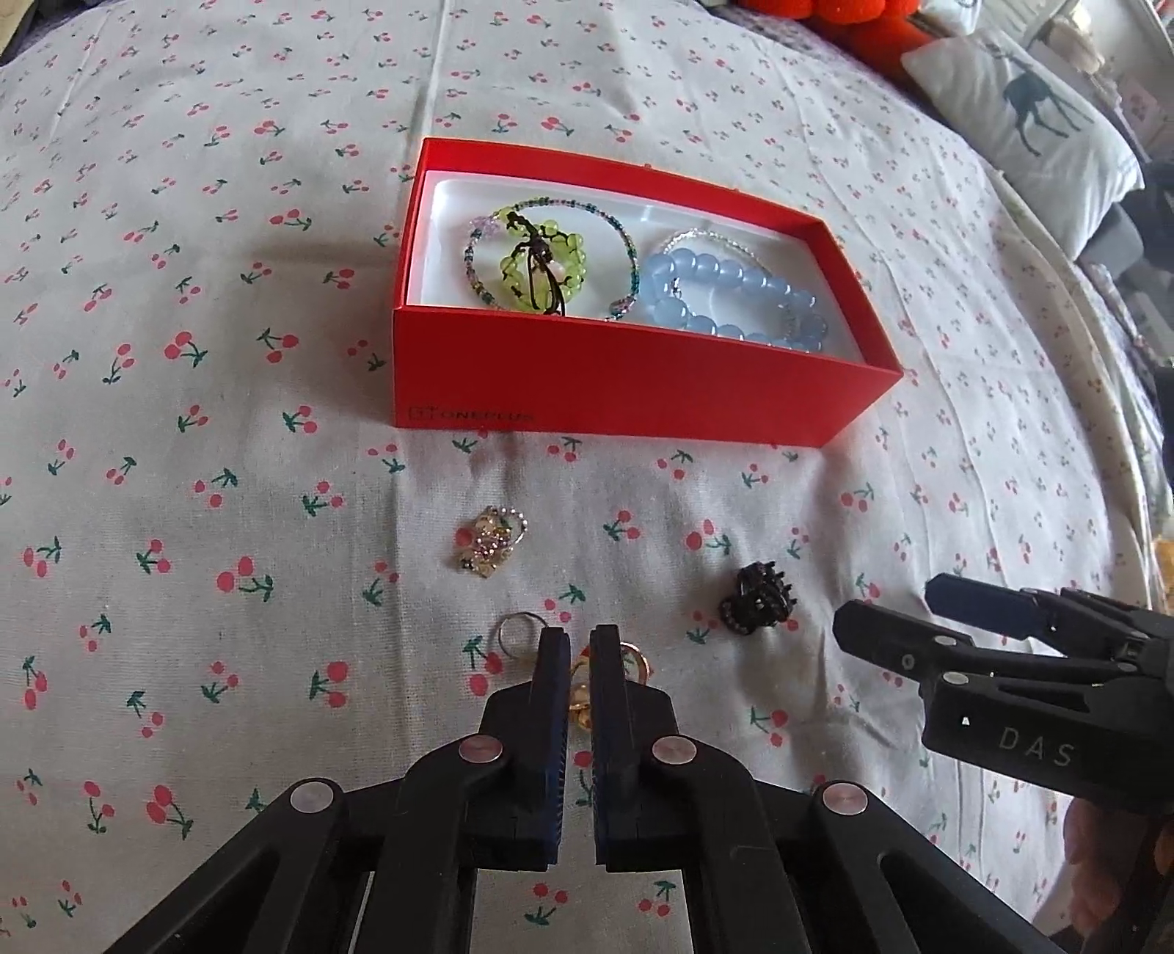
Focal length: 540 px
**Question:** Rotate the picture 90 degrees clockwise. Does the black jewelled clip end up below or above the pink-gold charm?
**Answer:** Below

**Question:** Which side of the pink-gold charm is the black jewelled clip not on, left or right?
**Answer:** Left

